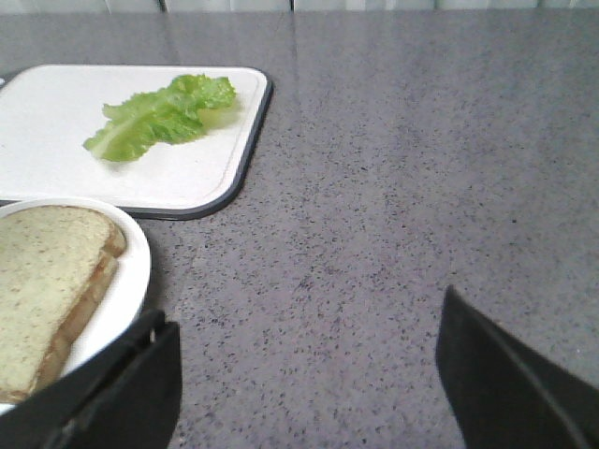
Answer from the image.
The top bread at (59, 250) appears at a camera distance of 0.306 metres.
Measured at the fingertips, my distance to the lettuce is 0.370 metres.
To be in line with the plate at (119, 308), the fingertips should slide 0.119 metres left.
The lateral correction needed for the top bread is to the left.
